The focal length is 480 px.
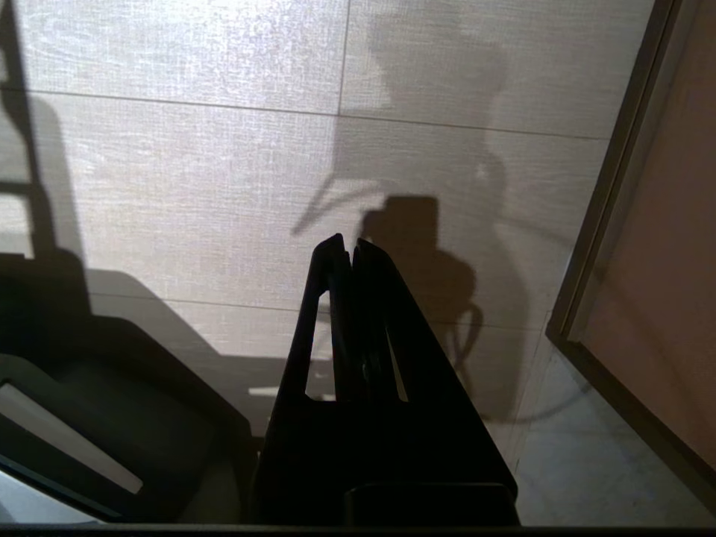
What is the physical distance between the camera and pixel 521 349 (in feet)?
1.745

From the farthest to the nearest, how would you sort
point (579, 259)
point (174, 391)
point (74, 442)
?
1. point (174, 391)
2. point (579, 259)
3. point (74, 442)

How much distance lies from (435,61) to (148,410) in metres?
0.413

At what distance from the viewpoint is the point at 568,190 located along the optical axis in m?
0.470

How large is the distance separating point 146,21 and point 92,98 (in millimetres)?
83

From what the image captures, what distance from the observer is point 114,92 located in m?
0.408

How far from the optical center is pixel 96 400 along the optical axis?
41.6 centimetres

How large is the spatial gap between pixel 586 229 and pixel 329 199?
0.244m

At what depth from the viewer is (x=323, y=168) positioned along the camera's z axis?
0.447 m

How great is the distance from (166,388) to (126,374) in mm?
53

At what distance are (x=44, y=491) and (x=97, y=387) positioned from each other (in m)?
0.183

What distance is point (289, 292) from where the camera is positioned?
0.492 m

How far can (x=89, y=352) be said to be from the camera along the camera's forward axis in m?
0.497

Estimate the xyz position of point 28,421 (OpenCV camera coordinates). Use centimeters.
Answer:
(-20.6, 9.5, 28.3)

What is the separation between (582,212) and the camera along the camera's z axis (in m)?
0.479

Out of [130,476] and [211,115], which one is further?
[211,115]

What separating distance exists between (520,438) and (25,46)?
63.8 centimetres

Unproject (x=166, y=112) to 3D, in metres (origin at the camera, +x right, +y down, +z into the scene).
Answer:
(-0.171, -0.139, 0.417)

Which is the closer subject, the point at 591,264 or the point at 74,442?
the point at 74,442

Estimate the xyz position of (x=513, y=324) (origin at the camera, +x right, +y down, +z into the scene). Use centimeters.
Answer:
(16.0, 5.8, 51.9)

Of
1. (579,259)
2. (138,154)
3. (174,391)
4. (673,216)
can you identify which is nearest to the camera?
(673,216)

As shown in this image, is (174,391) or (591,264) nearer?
(591,264)

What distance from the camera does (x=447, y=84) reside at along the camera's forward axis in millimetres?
428
